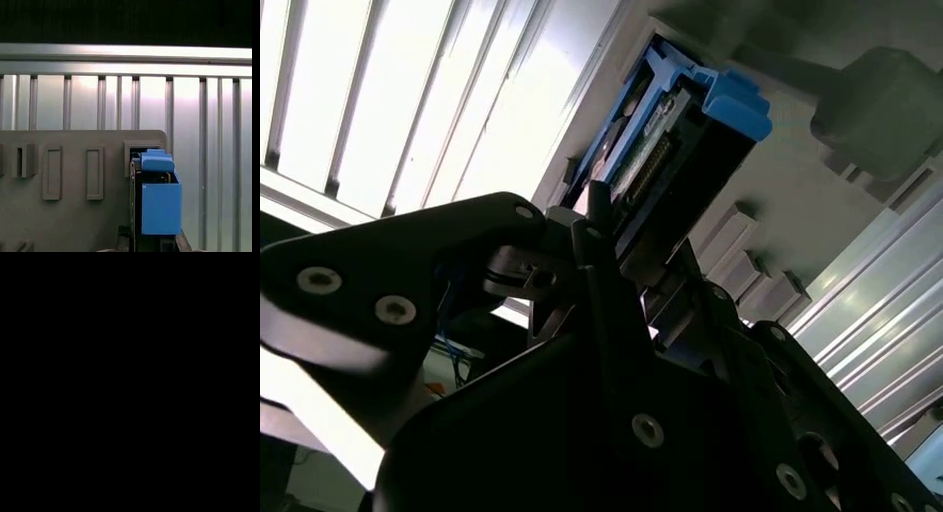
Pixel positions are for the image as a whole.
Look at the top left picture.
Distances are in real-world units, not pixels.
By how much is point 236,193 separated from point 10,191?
0.259 metres

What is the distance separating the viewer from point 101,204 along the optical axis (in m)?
0.273

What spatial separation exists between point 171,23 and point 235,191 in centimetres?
98.5

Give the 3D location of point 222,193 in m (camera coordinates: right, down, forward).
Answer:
(0.113, 0.079, 0.280)

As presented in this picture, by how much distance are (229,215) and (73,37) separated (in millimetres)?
1027

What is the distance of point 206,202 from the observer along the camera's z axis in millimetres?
280

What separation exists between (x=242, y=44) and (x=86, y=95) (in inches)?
41.24

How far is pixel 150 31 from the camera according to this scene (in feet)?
3.612

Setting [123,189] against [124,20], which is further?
[124,20]

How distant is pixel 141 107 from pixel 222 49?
0.119 m

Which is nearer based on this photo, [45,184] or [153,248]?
[153,248]

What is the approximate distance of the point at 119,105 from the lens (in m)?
0.288

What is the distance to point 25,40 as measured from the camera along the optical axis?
111.3cm

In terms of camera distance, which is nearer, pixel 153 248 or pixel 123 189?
pixel 153 248

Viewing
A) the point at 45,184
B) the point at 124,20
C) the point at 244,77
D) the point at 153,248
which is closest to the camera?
the point at 153,248

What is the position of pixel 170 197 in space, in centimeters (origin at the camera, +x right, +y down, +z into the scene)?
(2.2, 3.5, 11.9)

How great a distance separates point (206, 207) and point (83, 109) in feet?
0.598

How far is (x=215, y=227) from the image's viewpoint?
278 mm

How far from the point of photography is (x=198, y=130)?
285mm

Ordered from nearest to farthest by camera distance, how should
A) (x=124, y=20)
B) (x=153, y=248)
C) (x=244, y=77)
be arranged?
1. (x=153, y=248)
2. (x=244, y=77)
3. (x=124, y=20)

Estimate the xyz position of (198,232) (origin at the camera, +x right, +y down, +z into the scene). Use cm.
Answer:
(8.4, 12.3, 27.8)

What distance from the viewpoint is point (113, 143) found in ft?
0.908

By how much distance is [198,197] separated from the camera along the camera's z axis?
0.920 feet
